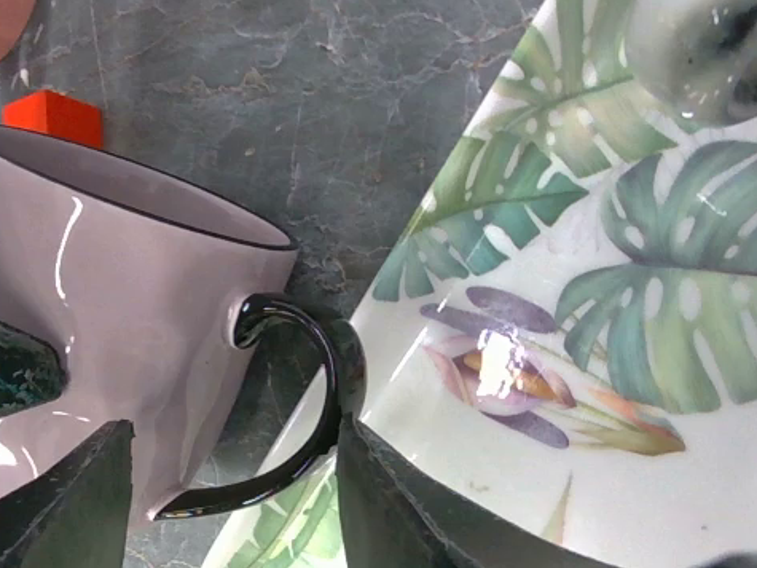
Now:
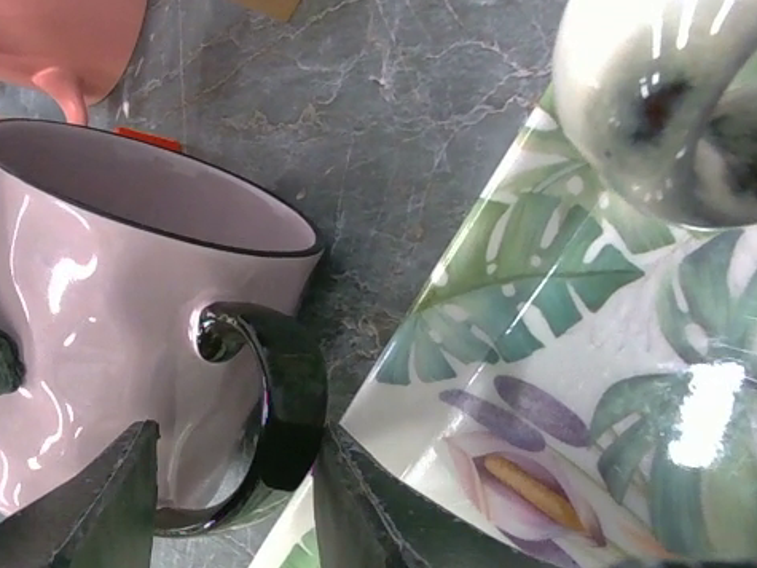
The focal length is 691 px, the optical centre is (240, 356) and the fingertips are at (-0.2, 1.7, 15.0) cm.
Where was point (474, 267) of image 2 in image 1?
[456, 194]
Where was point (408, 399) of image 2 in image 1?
[397, 315]
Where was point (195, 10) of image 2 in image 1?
out of view
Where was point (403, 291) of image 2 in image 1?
[367, 228]
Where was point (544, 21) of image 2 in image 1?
out of view
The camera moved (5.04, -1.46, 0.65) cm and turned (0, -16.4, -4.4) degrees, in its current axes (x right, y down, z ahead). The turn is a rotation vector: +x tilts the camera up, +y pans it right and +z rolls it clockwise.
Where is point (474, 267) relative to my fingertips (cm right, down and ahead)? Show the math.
In image 1: (456, 194)
Lens distortion: small
Without the rotation = (456, 194) rotated by (0, 16.4, 4.4) degrees = (716, 198)
Shift in x = 716 - 474 = 242 px
Pixels from centre = 716 - 240 = 476 px
Depth = (focal length × move right - pixels from centre × move ahead) / shift = (691 × 5.04 - 476 × 0.65) / 242 = (3482.64 - 309.4) / 242 = 3173.24 / 242 = 13.1 cm
Right of the camera = (x - centre x) × depth / focal length = (474 - 240) × 13.1 / 691 = 4.4 cm
Down from the camera = (y - centre y) × depth / focal length = (267 - 356) × 13.1 / 691 = -1.7 cm
Offset = (right, down, depth) - fingertips = (4.4, -1.7, 13.1) - (-0.2, 1.7, 15.0) = (4.6, -3.4, -1.9) cm
Between the fingers? no
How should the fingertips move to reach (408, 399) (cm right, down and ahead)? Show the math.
In image 1: (397, 315)
Lens distortion: small
Without the rotation = (397, 315) rotated by (0, 16.4, 4.4) degrees = (629, 332)
Shift in x = 629 - 408 = 221 px
Pixels from centre = 629 - 240 = 389 px
Depth = (focal length × move right - pixels from centre × move ahead) / shift = (691 × 5.04 - 389 × 0.65) / 221 = (3482.64 - 252.85) / 221 = 3229.79 / 221 = 14.6 cm
Right of the camera = (x - centre x) × depth / focal length = (408 - 240) × 14.6 / 691 = 3.5 cm
Down from the camera = (y - centre y) × depth / focal length = (399 - 356) × 14.6 / 691 = 0.9 cm
Offset = (right, down, depth) - fingertips = (3.5, 0.9, 14.6) - (-0.2, 1.7, 15.0) = (3.7, -0.8, -0.4) cm
Between the fingers? maybe
